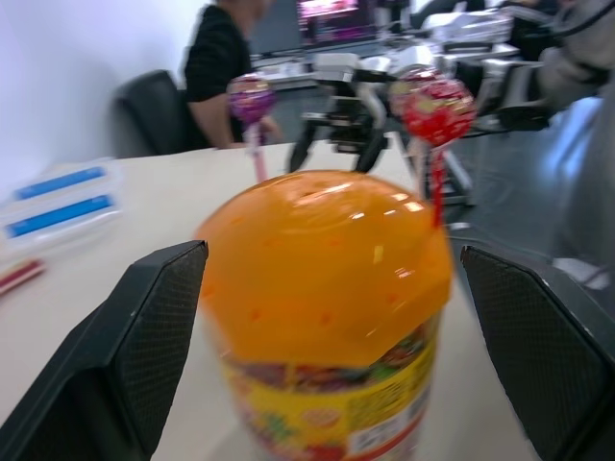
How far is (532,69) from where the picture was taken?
1.416ft

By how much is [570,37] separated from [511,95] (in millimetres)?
78

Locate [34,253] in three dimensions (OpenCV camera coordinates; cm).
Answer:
(-41.9, 3.3, 58.7)

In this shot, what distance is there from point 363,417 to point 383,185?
104mm

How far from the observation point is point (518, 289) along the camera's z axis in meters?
0.075

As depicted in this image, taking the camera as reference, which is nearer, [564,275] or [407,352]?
[564,275]

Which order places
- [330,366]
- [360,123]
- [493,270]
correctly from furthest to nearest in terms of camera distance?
[360,123]
[330,366]
[493,270]

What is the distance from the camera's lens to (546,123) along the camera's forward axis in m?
0.452

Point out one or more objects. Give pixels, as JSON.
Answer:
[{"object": "seated person", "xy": [219, 73]}]

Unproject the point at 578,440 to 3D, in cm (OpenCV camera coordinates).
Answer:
(4.5, 3.4, 6.1)

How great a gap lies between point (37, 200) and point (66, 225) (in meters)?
0.130

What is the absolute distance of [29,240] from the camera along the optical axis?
2.029 ft

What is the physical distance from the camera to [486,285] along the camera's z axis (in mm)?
89

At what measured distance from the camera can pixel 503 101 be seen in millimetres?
450

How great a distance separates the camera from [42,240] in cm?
61.3

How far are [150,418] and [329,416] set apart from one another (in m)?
0.106

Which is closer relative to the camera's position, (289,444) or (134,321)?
(134,321)

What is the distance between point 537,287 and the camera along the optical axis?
7.0 centimetres
